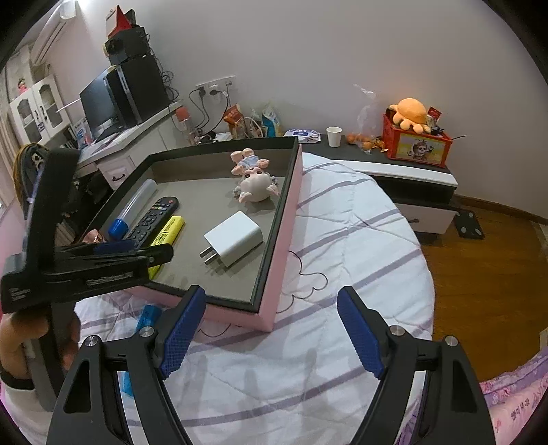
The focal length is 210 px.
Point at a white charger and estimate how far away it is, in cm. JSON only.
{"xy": [236, 235], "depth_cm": 20.5}
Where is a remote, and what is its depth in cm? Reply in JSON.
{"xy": [162, 209], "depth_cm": 27.1}
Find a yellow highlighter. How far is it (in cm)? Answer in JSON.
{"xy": [166, 237], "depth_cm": 23.5}
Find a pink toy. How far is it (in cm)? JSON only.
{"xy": [256, 186], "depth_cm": 24.0}
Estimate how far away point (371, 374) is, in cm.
12.2
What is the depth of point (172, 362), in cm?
6.4
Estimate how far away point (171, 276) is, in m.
0.21
